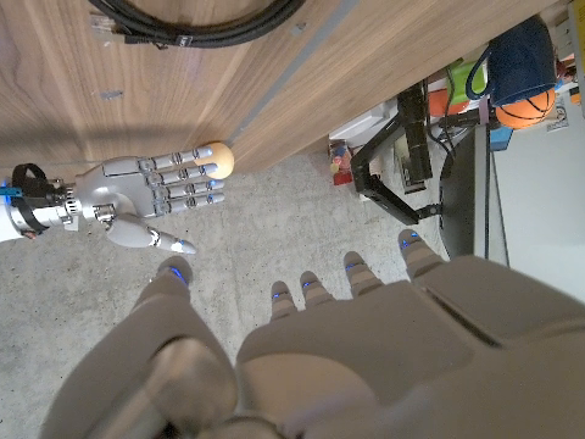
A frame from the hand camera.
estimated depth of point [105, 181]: 36 centimetres
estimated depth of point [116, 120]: 37 centimetres
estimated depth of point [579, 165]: 173 centimetres
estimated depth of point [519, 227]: 196 centimetres
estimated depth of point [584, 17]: 43 centimetres
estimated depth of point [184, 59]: 28 centimetres
